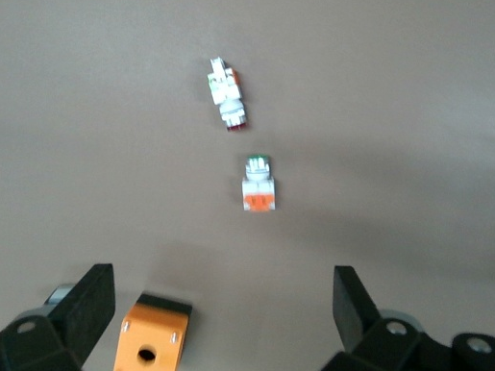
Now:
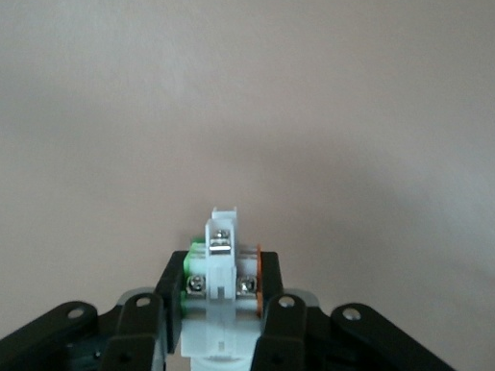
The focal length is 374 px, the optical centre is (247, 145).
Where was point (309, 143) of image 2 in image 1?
[321, 60]
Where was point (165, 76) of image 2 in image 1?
[199, 32]
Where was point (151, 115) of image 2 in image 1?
[194, 65]
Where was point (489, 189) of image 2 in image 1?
[475, 65]
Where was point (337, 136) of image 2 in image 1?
[342, 48]
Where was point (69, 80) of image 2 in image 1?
[127, 52]
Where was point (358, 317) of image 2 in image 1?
on the gripper
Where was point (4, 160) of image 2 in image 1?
[91, 125]
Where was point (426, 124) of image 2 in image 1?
[411, 23]
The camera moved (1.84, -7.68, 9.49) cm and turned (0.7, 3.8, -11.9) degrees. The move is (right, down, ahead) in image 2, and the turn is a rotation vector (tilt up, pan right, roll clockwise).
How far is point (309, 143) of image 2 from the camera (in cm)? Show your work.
In image 1: (321, 60)
Lens distortion: small
Corrected for the turn = (321, 60) rotated by (-0.7, -3.8, 11.9) degrees = (311, 80)
Disparity in y = 80 - 143 = -63 px
Pixels from centre = 80 - 145 = -65 px
Depth = (focal length × move down - pixels from centre × move ahead) / disparity = (374 × (-7.68) - (-65) × 9.49) / (-63) = (-2872.32 - (-616.85)) / (-63) = -2255.47 / (-63) = 35.8 cm
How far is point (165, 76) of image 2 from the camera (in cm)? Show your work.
In image 1: (199, 32)
Lens distortion: small
Corrected for the turn = (199, 32) rotated by (-0.7, -3.8, 11.9) degrees = (198, 26)
Disparity in y = 26 - 76 = -50 px
Pixels from centre = 26 - 145 = -119 px
Depth = (focal length × move down - pixels from centre × move ahead) / disparity = (374 × (-7.68) - (-119) × 9.49) / (-50) = (-2872.32 - (-1129.31)) / (-50) = -1743.01 / (-50) = 34.9 cm
